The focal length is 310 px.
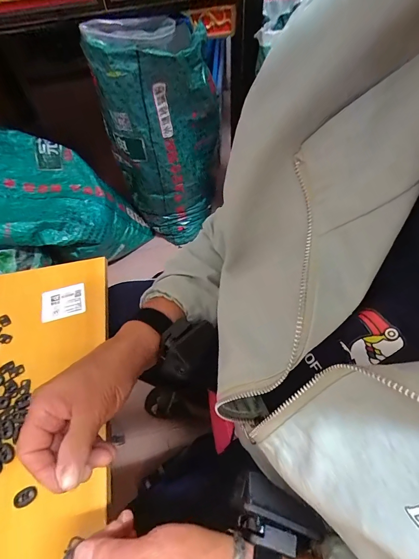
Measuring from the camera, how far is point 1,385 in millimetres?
375

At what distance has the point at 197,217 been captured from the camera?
109.7cm

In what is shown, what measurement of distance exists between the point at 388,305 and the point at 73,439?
24.5 centimetres

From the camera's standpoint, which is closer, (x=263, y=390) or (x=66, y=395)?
(x=263, y=390)

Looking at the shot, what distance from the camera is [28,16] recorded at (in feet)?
1.931

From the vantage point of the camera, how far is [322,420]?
7.34 inches

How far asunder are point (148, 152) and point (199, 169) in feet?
0.609

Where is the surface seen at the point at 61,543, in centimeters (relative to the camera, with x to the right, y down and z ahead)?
(-14.0, 24.9, 29.4)

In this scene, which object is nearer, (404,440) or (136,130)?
(404,440)

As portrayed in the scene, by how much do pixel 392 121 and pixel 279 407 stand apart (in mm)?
177

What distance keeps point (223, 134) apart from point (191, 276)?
70.9cm

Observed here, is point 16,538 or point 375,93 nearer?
point 375,93

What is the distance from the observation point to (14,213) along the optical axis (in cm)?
83.0

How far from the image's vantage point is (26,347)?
402 millimetres

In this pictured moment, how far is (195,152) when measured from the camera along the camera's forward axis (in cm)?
88.5

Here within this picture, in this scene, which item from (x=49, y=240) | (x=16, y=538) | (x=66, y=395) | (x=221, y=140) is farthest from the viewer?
(x=221, y=140)

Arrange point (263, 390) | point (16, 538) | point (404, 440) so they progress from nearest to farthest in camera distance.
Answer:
point (404, 440) < point (263, 390) < point (16, 538)

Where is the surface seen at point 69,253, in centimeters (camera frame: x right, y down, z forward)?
(-41.7, -7.8, 93.0)

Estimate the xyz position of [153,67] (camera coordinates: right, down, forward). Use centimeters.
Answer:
(-11.2, -42.1, 62.0)

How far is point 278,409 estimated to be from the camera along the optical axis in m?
0.201

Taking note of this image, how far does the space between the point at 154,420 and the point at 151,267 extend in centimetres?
50.8

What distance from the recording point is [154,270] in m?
1.082

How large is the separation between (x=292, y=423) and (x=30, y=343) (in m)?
0.354
